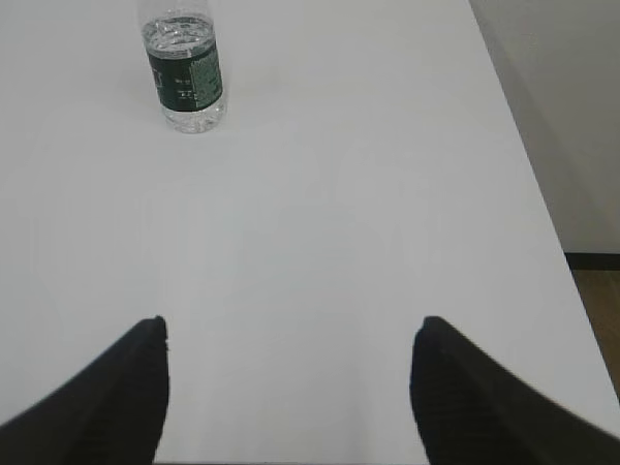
In the wrist camera frame, the gripper points at the bottle by going up.
Along the tool axis, the bottle sits beyond the tool tip by 0.335 metres.
The sideways correction needed to align the end effector with the bottle is 0.077 metres left.
